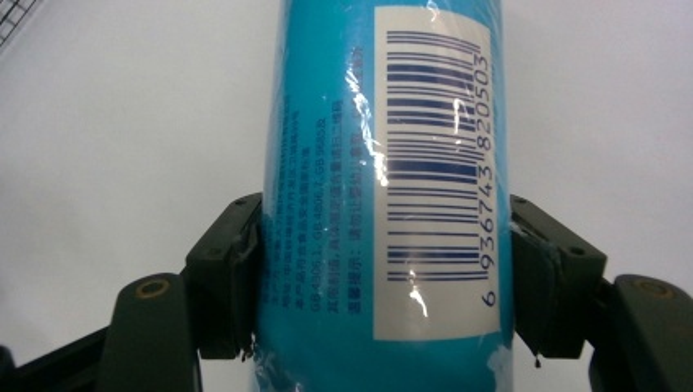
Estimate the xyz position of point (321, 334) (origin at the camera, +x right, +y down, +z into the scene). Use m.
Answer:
(-0.004, 0.025, 0.064)

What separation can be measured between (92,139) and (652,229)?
323 millimetres

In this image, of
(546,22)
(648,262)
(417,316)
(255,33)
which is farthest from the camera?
(255,33)

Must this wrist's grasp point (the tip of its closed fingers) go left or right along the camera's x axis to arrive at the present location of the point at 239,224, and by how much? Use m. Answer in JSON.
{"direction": "left", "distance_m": 0.033}

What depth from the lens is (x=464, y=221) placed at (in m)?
0.067

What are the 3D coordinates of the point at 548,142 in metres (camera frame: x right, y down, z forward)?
(0.105, -0.027, 0.183)

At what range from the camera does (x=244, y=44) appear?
0.724 feet

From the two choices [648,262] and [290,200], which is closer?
[290,200]

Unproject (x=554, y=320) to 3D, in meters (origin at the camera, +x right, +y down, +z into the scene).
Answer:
(0.042, 0.025, 0.071)

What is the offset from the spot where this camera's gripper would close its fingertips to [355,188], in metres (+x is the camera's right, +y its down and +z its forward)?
(-0.007, -0.008, -0.046)

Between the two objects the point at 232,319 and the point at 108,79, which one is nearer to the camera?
the point at 232,319

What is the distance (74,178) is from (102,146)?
0.028 m

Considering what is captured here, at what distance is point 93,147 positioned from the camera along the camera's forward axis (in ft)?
0.752

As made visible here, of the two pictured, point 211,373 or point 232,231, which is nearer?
point 232,231

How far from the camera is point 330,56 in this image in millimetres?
72

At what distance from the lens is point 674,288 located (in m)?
0.065

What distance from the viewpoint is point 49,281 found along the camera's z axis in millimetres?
221

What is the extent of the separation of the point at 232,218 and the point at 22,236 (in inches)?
9.28

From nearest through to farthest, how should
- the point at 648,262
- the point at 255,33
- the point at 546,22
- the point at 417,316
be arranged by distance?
the point at 417,316 → the point at 648,262 → the point at 546,22 → the point at 255,33

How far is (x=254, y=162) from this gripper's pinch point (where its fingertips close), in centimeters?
11.8

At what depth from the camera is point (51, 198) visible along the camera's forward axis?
0.229 metres

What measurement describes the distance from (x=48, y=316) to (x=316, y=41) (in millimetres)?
253

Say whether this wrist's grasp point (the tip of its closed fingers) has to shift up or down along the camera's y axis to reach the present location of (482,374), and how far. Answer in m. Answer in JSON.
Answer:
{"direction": "down", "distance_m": 0.026}

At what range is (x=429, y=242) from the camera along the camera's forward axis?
0.065m

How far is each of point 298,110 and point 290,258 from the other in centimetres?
3.0

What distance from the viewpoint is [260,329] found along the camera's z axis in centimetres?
7.4
